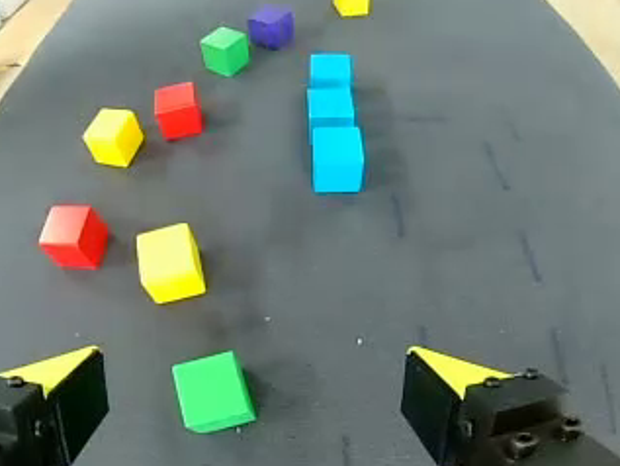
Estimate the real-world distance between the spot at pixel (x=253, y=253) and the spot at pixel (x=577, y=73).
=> Approx. 38.0 cm.
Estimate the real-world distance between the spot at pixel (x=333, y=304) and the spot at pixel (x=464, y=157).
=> Approx. 14.8 cm.
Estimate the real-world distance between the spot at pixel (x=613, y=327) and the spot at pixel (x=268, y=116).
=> Approx. 29.2 cm.
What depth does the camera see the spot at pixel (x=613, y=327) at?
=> Approx. 20.9 cm.
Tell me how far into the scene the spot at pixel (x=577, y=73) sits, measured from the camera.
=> Approx. 34.7 cm.
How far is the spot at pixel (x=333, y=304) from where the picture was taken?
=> Approx. 22.6 cm.
